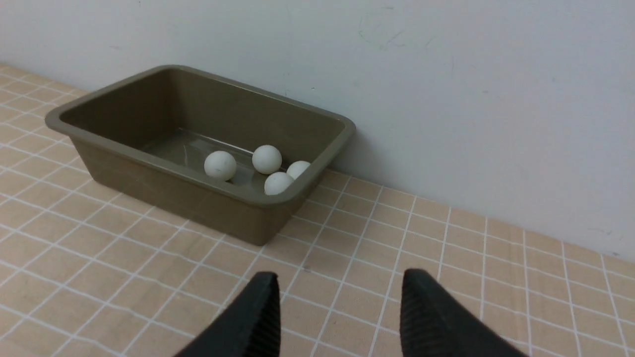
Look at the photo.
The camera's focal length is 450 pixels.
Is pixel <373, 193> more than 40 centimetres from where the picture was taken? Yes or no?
Yes
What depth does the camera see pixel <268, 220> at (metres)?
~0.461 metres
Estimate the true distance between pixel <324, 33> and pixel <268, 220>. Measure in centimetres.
~25.0 centimetres
